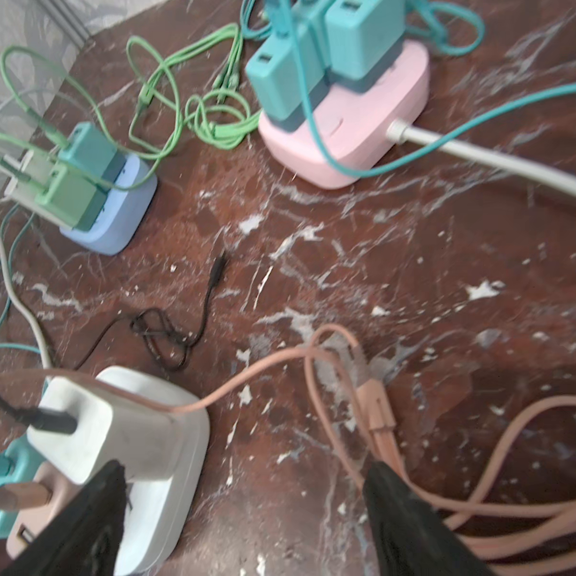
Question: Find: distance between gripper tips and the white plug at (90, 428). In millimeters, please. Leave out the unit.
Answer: 82

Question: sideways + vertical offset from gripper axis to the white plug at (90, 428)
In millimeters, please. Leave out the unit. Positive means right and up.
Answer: [-65, -29]

